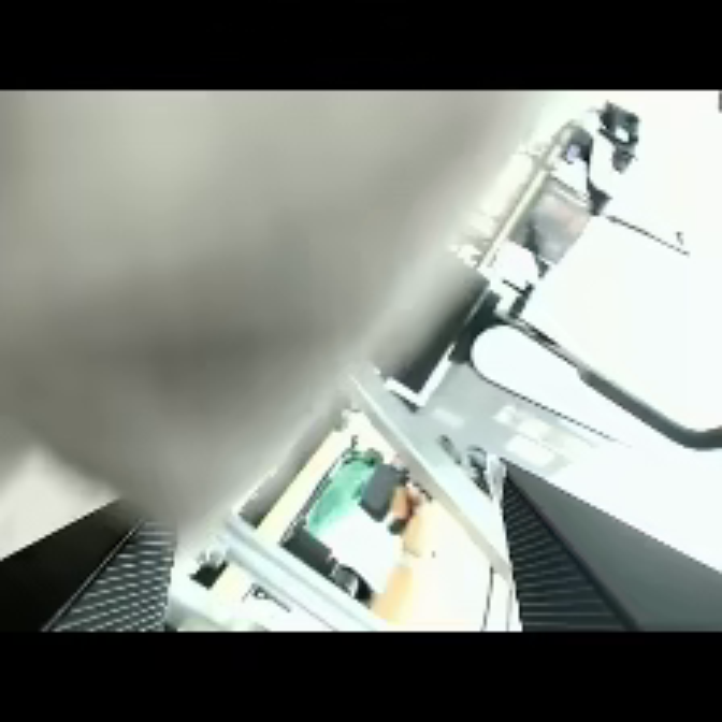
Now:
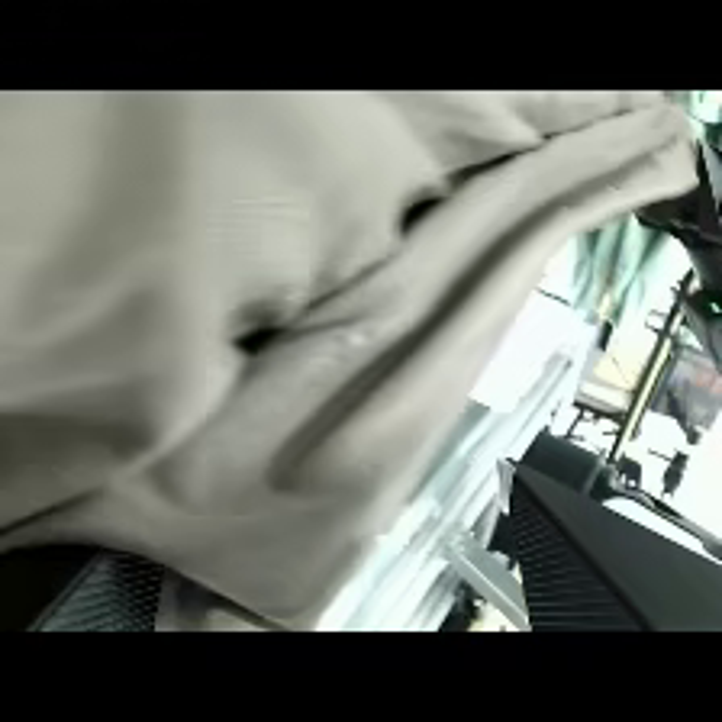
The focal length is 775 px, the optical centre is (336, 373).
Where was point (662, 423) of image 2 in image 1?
[518, 255]
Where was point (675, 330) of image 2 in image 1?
[550, 162]
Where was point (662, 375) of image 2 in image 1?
[527, 206]
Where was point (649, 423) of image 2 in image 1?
[506, 253]
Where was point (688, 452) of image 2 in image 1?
[536, 285]
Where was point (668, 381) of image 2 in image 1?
[531, 213]
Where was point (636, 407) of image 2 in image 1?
[498, 235]
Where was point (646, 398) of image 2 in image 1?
[509, 227]
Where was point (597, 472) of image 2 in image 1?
[484, 295]
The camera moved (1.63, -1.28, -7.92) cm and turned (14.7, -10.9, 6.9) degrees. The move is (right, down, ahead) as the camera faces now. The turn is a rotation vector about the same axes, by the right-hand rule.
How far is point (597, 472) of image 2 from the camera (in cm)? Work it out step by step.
Match in image 1: (484, 295)
Lens distortion: small
Without the rotation = (484, 295) rotated by (-14.7, 10.9, -6.9) degrees = (647, 469)
Shift in x = 647 − 597 = 50 px
Pixels from centre = 647 − 336 = 311 px
Depth = (focal length × move right − pixels from centre × move ahead) ÷ shift = (775 × 1.63 − 311 × (-7.92)) ÷ 50 = (1263.25 − (-2463.12)) ÷ 50 = 3726.37 ÷ 50 = 74.5 cm
